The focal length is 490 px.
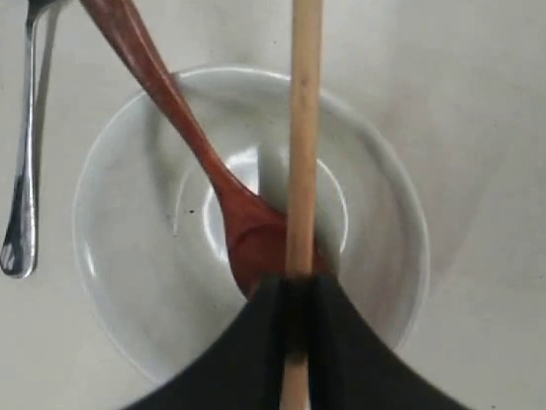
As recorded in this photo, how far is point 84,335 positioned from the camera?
26.2cm

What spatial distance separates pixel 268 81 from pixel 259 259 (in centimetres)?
7.3

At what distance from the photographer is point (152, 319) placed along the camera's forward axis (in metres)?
0.205

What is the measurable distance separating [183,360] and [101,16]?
0.136 meters

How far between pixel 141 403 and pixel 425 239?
113 millimetres

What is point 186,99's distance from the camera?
0.169 meters

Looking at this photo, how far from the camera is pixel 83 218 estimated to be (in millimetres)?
185

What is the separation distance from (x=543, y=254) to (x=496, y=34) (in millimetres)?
88

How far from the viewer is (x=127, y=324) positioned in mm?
197

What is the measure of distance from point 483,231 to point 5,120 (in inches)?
9.06

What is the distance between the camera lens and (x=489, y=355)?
20.9cm

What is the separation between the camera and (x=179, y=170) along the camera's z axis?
0.697ft

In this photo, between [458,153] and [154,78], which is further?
[458,153]

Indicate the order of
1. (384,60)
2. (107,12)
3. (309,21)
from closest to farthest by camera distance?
1. (309,21)
2. (107,12)
3. (384,60)

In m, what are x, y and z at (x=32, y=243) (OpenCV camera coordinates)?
(-0.124, 0.019, 0.258)

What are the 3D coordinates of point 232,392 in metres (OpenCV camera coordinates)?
(-0.005, 0.025, 0.068)

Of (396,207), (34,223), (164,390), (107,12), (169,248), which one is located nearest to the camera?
(164,390)

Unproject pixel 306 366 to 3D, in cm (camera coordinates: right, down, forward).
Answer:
(0.6, 3.1, 9.6)

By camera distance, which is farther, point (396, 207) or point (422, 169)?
point (422, 169)

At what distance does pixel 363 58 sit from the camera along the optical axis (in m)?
0.196

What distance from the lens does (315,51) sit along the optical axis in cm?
10.4

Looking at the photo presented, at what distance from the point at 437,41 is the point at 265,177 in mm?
89

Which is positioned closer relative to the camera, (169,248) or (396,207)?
(396,207)
